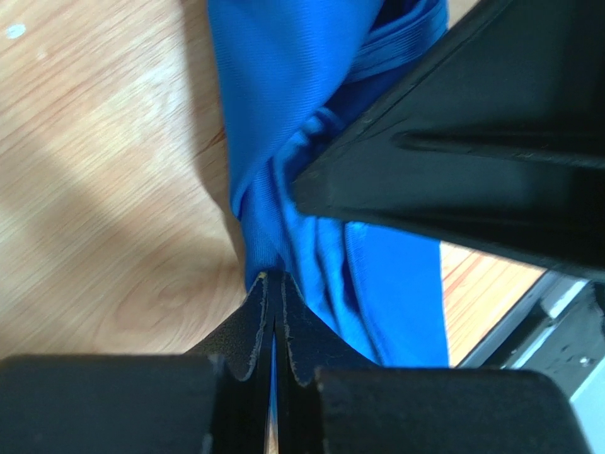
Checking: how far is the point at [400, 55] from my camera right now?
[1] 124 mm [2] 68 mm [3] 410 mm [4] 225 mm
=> 1
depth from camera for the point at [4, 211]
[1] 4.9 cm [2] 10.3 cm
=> 2
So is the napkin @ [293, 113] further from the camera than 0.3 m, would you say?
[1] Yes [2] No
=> 2
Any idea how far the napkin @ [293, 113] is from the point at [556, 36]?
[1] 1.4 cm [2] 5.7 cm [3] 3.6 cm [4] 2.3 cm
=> 2
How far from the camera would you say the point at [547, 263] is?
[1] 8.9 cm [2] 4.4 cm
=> 1
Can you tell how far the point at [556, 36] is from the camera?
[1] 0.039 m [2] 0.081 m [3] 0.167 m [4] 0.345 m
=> 2
